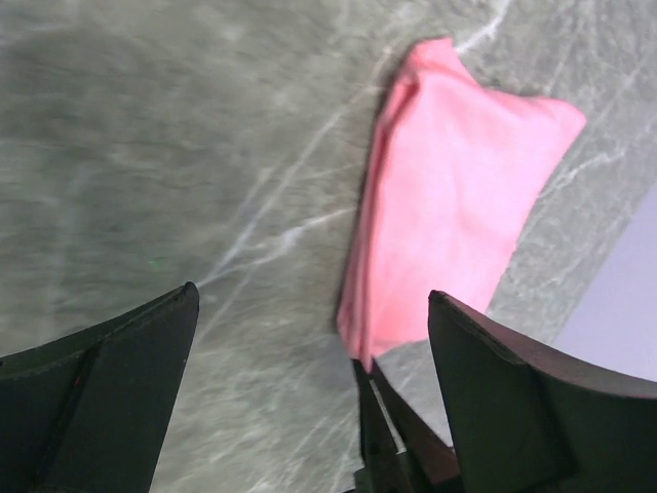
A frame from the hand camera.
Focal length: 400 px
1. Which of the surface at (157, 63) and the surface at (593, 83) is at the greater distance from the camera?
the surface at (593, 83)
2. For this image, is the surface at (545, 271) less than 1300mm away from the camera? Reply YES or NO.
YES
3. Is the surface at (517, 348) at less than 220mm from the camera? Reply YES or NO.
YES
